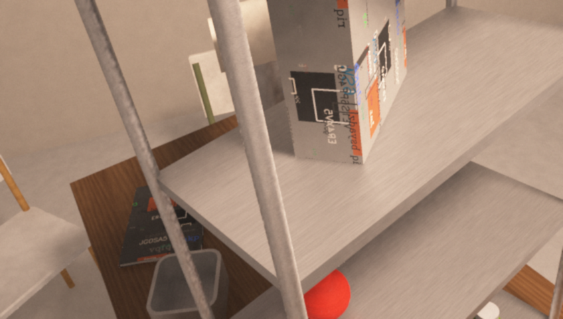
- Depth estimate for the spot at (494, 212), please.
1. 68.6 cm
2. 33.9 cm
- 1
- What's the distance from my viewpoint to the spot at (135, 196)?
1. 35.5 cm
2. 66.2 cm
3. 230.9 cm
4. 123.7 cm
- 4
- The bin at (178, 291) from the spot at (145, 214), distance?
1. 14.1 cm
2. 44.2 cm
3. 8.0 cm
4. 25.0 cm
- 4
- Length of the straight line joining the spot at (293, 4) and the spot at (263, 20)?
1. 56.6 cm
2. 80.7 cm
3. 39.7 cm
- 3
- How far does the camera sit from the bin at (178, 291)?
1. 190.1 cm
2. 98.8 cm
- 2
